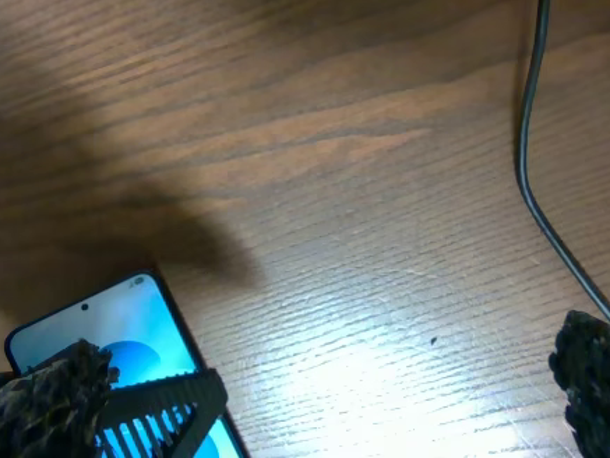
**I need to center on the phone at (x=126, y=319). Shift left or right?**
From what I can see, left.

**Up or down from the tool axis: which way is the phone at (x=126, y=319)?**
Shift down.

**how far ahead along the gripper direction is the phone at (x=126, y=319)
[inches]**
Approx. 4.6 in.

